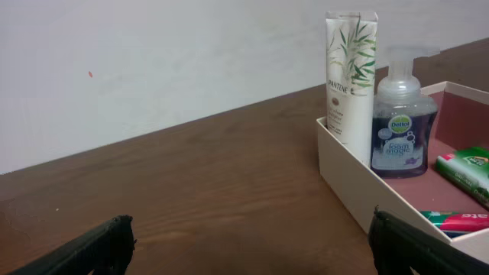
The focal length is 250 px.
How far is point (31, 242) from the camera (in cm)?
35.8
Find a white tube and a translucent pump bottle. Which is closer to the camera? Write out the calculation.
White tube: at (350, 26), depth ≈ 22.5 cm
Translucent pump bottle: at (405, 110), depth ≈ 27.0 cm
Compare the depths: 22.5 < 27.0
Closer: white tube
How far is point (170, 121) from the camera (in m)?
0.60
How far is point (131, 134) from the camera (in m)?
0.60
